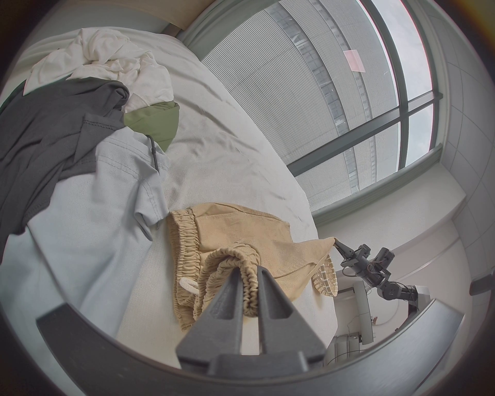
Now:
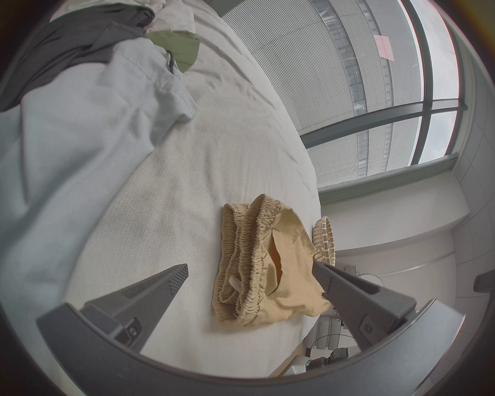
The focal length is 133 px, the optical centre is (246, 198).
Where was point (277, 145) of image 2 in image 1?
[263, 190]
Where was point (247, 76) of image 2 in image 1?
[228, 127]
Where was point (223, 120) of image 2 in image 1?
[208, 189]
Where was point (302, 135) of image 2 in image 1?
[290, 164]
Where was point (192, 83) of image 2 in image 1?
[176, 159]
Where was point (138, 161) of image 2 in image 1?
[143, 257]
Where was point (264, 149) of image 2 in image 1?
[250, 202]
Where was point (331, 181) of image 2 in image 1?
[325, 202]
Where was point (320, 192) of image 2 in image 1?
[315, 215]
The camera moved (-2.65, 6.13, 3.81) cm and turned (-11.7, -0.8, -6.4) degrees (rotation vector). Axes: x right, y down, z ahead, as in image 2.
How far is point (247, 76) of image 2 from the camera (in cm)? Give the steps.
Match in image 1: (228, 127)
Lens distortion: too large to triangulate
Depth ≈ 35.4 cm
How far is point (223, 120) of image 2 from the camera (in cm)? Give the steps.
Match in image 1: (208, 189)
Lens distortion: too large to triangulate
Depth ≈ 21.8 cm
